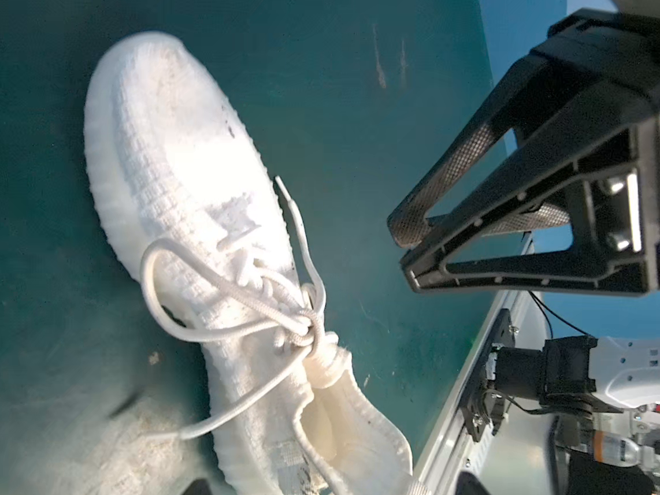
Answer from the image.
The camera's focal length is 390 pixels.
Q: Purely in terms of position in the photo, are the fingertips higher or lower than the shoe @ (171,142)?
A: lower
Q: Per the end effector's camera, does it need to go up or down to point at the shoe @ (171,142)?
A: up
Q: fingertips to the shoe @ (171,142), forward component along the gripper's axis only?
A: 12.1cm
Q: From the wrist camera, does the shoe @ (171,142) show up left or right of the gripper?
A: left
